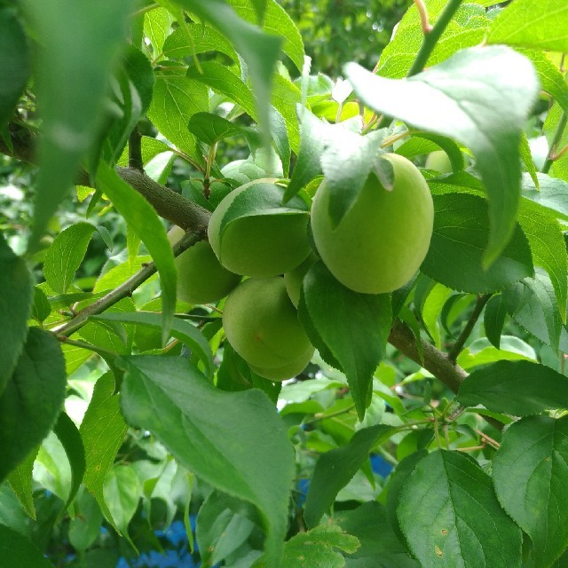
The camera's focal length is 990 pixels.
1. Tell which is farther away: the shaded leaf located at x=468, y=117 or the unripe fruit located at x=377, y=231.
The farther one is the unripe fruit.
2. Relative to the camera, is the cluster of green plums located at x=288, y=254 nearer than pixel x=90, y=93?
no
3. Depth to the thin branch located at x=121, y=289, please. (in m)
Estimated at 0.334 m.
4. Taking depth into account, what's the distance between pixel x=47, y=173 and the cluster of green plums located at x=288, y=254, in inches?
Around 6.4 in, point to point.
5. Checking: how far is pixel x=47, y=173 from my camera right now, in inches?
Roughly 6.7 in from the viewpoint.
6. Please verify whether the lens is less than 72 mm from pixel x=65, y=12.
no
